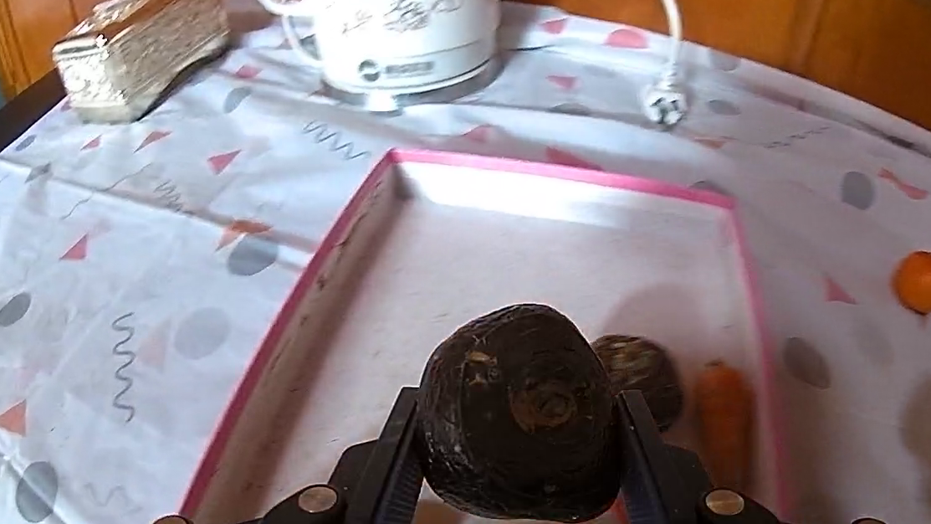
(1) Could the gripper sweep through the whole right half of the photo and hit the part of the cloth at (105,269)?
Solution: no
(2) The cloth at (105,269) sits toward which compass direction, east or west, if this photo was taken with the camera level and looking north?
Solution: west
